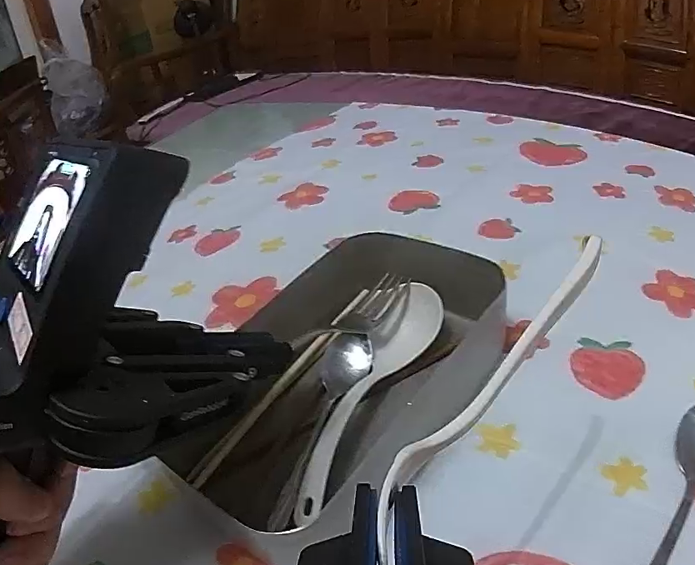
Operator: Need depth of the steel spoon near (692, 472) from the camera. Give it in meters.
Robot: Approximately 0.212 m.
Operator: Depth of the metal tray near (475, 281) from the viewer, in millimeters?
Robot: I'd estimate 318 mm.
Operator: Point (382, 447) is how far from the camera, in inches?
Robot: The depth is 8.5 in.
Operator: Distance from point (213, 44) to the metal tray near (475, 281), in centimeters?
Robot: About 191.4 cm apart.
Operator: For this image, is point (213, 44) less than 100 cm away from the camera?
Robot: no
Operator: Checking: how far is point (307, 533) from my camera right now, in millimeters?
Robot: It's 189 mm away.
